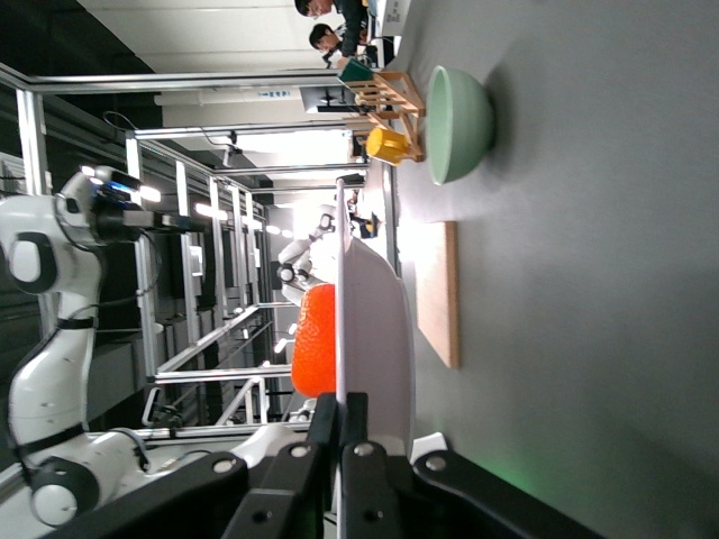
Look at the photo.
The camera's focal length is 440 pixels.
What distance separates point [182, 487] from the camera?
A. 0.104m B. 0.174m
A

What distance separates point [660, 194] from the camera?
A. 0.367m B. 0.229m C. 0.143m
B

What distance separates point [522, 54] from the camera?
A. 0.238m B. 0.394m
B

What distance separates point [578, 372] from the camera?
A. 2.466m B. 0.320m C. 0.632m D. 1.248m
B

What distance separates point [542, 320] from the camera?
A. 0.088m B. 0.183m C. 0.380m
C

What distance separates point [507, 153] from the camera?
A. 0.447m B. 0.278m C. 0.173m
A

